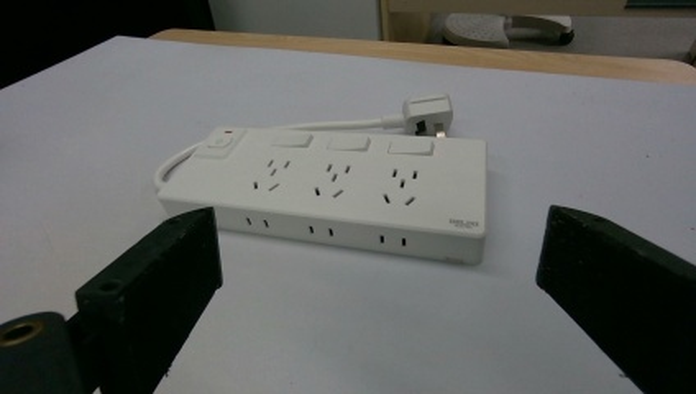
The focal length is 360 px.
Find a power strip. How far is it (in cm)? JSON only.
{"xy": [383, 192], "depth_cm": 21.7}
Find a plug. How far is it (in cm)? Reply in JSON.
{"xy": [429, 109], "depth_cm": 26.5}
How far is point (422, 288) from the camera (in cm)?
19.4
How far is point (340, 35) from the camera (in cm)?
153.0
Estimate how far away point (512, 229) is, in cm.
21.5
